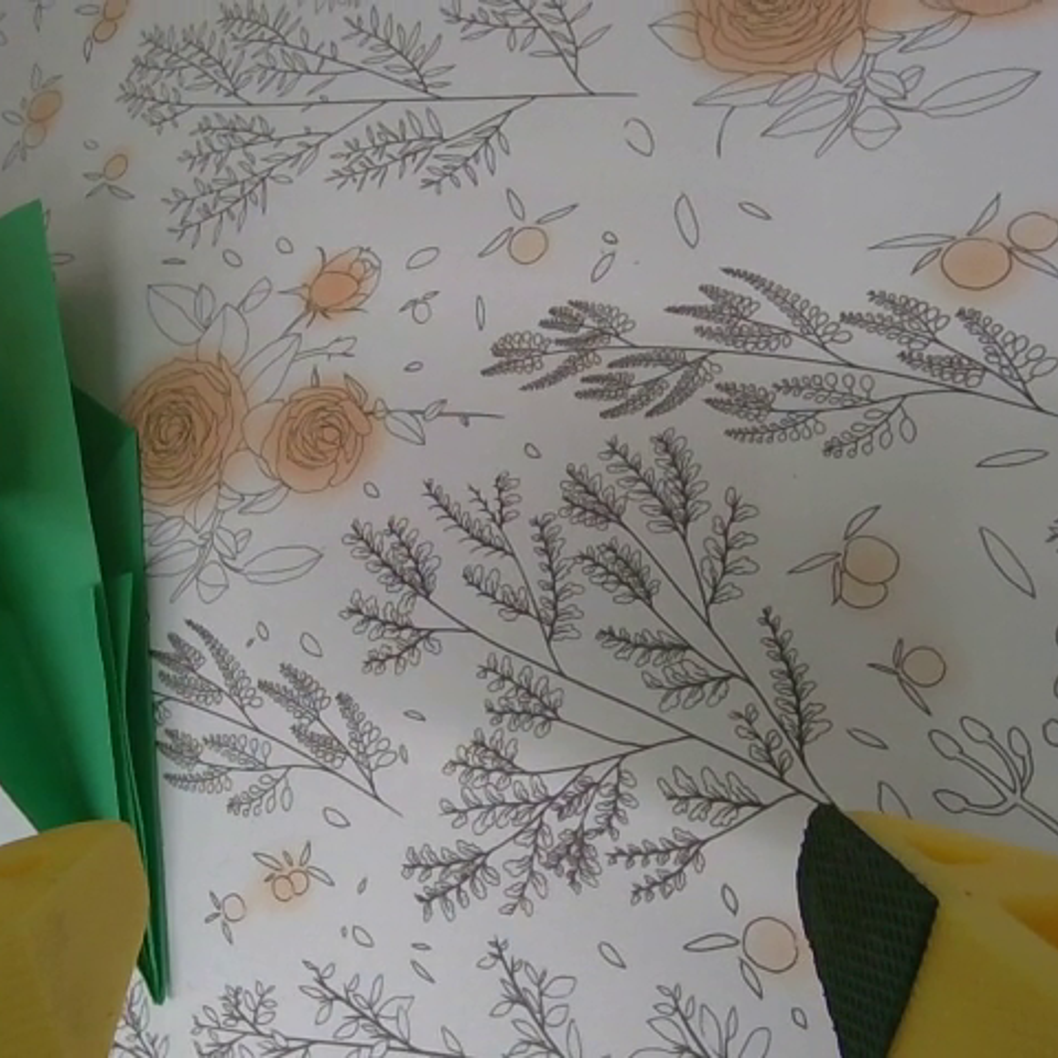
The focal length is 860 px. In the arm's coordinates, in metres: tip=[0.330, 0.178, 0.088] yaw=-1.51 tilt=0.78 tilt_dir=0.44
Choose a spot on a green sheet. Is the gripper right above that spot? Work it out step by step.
Green sheet: pixel (16, 616)
Where the gripper would land: (612, 818)
Error right in the image ≈ -0.145 m
Error up in the image ≈ 0.048 m
Image right, in the arm's axes = (cos(yaw), sin(yaw)) = (cos(-1.51), sin(-1.51)) = (0.061, -0.998)
Image up, in the arm's axes = (-sin(yaw), cos(yaw)) = (0.998, 0.061)
Move = error right × image right + error up × image up = -0.145 × (0.061, -0.998) + 0.048 × (0.998, 0.061) = (0.039, 0.148) m
New position = tip + move = (0.330, 0.178) + (0.039, 0.148) = (0.369, 0.326) m
Length of the move = √(0.039² + 0.148²) = 0.153 m
Lined up (within 0.02 m)? 0.153 ≥ 0.02, so no
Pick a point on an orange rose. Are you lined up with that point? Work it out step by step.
Orange rose: pixel (184, 408)
Where the gripper would land: (612, 818)
Error right in the image ≈ -0.103 m
Error up in the image ≈ 0.099 m
Image right, in the arm's axes = (cos(yaw), sin(yaw)) = (cos(-1.51), sin(-1.51)) = (0.061, -0.998)
Image up, in the arm's axes = (-sin(yaw), cos(yaw)) = (0.998, 0.061)
Move = error right × image right + error up × image up = -0.103 × (0.061, -0.998) + 0.099 × (0.998, 0.061) = (0.093, 0.109) m
New position = tip + move = (0.330, 0.178) + (0.093, 0.109) = (0.423, 0.287) m
Length of the move = √(0.093² + 0.109²) = 0.143 m
Lined up (within 0.02 m)? 0.143 ≥ 0.02, so no
